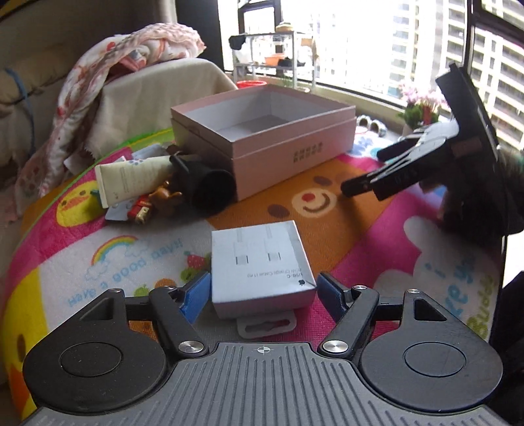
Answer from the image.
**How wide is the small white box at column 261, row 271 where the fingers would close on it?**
5.5 centimeters

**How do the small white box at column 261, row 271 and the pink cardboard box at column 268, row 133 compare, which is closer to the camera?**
the small white box

